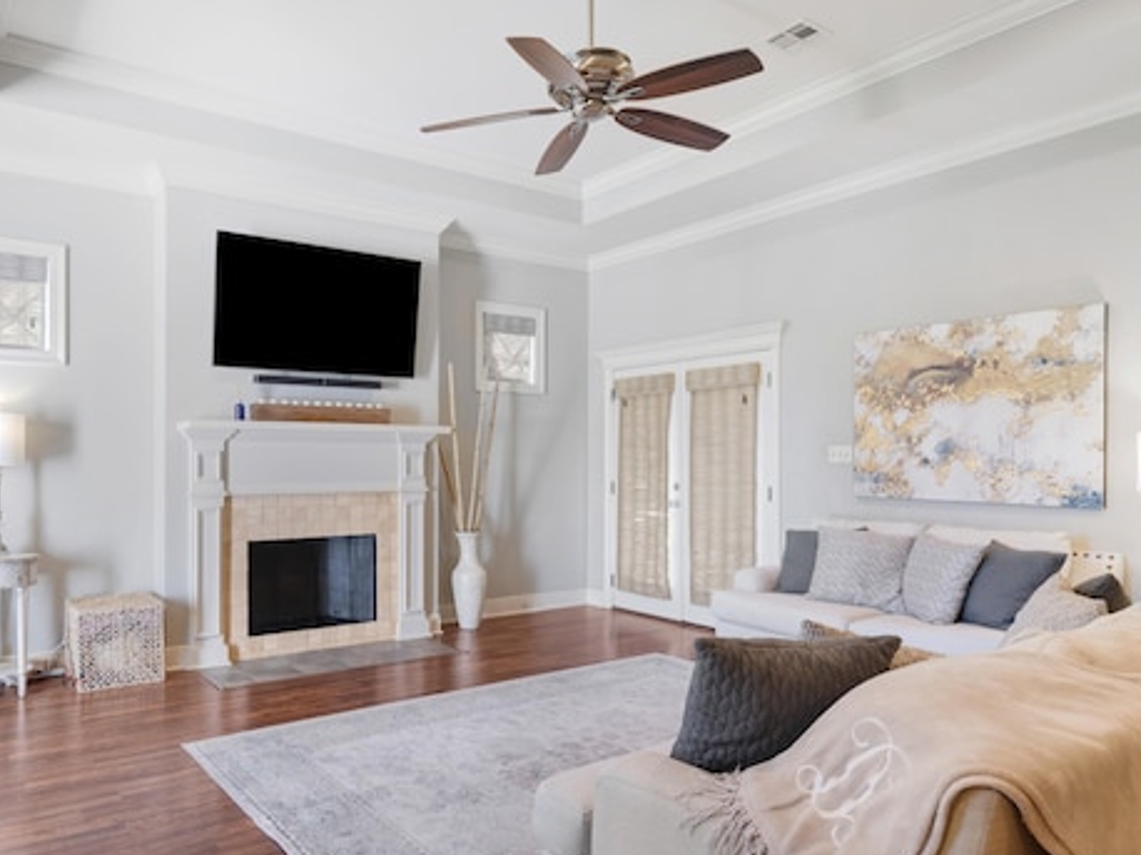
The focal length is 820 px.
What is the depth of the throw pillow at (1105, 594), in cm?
356.4
